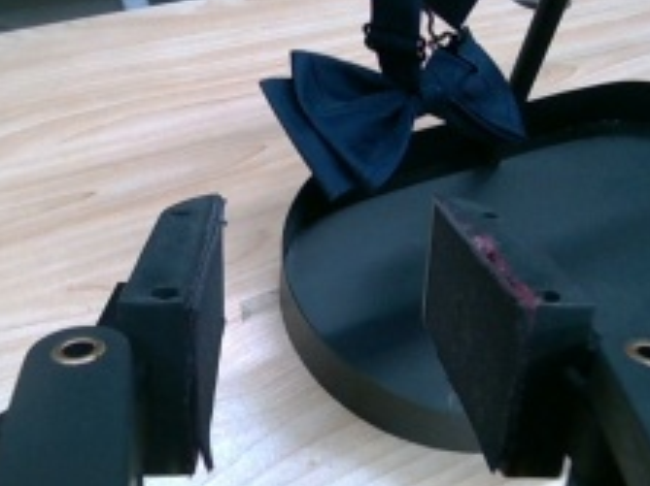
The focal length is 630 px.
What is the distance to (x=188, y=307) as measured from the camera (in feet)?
0.238

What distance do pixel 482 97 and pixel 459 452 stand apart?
13.8 cm

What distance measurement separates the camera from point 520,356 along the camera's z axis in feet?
0.250

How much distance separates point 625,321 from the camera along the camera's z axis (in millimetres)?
301

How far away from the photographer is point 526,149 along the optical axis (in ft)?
1.215

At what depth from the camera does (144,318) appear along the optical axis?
2.84 inches

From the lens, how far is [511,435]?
8.0cm

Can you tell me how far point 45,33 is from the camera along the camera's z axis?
40.9cm

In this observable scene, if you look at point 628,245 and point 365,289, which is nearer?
point 365,289

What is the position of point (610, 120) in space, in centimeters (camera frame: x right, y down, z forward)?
(17.0, -7.4, 39.3)

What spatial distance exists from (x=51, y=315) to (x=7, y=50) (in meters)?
0.218

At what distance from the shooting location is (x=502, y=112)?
0.260 meters

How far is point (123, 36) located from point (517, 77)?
25.9 cm

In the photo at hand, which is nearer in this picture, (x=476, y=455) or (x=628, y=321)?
(x=476, y=455)

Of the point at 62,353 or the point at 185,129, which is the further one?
the point at 185,129

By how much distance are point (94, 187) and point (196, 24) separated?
170mm

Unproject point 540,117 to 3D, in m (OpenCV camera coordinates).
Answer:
(0.121, -0.071, 0.367)

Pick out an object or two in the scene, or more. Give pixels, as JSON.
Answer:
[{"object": "bow tie", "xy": [392, 112]}]
